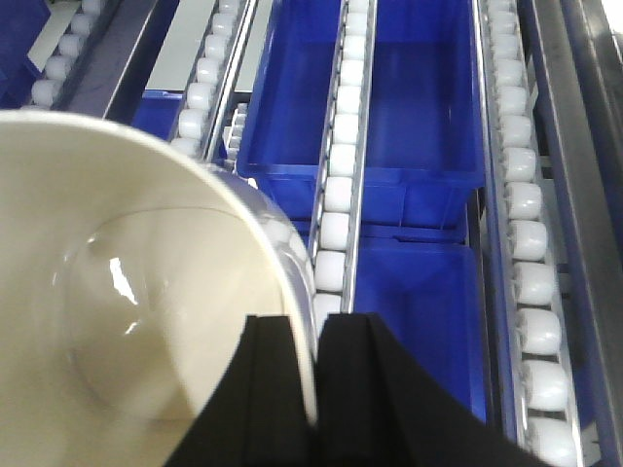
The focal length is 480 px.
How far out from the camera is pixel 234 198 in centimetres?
10.9

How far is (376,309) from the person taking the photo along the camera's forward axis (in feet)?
2.780

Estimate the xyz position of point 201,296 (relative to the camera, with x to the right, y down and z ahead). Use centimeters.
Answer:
(-4.2, 3.0, 18.2)

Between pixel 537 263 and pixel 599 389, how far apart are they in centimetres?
9.2

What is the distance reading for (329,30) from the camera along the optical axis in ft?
3.101

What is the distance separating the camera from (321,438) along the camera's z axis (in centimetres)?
8.0

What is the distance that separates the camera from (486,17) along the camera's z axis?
506mm

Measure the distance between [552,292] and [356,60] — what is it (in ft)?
0.924

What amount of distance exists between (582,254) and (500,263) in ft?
0.184

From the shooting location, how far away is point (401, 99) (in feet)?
2.885

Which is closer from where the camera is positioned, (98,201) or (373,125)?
(98,201)

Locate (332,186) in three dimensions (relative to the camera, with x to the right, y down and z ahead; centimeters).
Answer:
(1.7, -2.6, 40.9)

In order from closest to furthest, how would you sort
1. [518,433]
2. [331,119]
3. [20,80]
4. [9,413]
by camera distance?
[9,413] < [518,433] < [331,119] < [20,80]

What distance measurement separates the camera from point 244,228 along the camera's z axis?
6.77 inches

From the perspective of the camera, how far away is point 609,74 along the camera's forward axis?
0.426m

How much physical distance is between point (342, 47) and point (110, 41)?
235 mm

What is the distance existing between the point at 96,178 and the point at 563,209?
1.184ft

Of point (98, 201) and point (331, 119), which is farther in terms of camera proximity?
point (331, 119)

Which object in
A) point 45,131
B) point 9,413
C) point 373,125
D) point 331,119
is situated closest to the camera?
point 45,131

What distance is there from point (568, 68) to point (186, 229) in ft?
1.426

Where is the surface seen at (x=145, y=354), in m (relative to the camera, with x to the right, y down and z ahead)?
(-0.062, 0.051, 0.180)

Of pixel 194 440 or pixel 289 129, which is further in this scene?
pixel 289 129

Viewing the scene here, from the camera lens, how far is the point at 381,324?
104mm
